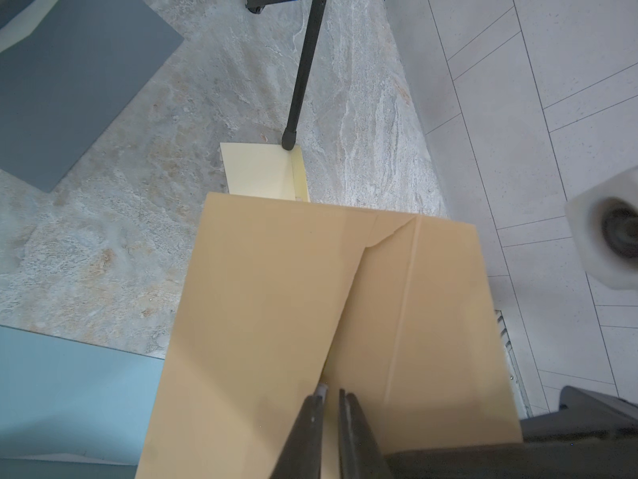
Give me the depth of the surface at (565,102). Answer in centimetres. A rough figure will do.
Maybe 41 centimetres.
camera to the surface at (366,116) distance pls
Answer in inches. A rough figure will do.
Roughly 18 inches.
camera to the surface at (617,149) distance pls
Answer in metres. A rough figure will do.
0.38 metres from the camera.
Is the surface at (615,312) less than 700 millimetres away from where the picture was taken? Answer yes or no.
Yes
